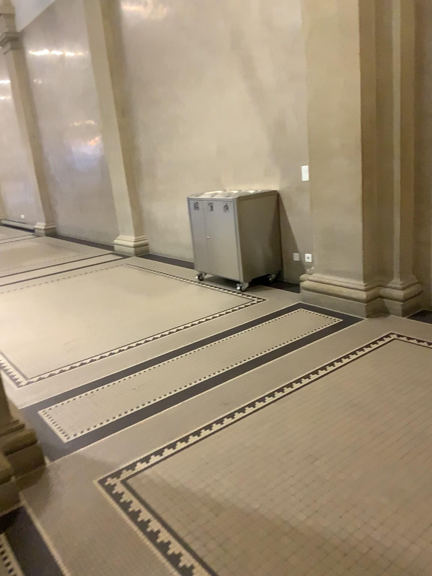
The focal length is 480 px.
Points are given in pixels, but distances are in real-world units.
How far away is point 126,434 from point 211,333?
1484 mm

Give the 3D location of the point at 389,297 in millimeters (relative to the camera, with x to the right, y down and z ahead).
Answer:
(1457, 128, 3998)

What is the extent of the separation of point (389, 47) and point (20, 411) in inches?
144

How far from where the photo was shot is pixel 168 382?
3.21 m

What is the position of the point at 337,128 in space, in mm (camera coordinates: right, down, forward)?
(1010, -1265, 3943)

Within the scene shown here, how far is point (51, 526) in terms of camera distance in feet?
6.66

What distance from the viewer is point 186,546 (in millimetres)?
1850

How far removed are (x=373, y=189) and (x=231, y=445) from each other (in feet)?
8.11

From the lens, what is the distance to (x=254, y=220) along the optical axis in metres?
4.92

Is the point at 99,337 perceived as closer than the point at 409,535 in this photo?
No

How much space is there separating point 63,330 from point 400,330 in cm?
292

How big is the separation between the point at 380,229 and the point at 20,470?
3.17 metres

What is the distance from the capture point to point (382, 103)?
3756mm

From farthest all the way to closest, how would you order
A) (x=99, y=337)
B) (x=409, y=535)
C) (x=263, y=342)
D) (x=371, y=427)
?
(x=99, y=337) > (x=263, y=342) > (x=371, y=427) > (x=409, y=535)

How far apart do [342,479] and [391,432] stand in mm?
456

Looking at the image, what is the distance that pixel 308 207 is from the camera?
4.43 m

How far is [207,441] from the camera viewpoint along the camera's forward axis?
2.53 m

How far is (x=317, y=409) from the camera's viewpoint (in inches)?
107

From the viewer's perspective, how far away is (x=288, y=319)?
4164 millimetres

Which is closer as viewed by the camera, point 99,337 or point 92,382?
point 92,382

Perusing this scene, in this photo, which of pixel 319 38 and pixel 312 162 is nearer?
pixel 319 38

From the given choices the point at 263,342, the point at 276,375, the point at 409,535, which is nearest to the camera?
the point at 409,535

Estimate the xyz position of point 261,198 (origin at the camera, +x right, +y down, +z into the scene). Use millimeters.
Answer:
(472, -859, 4910)
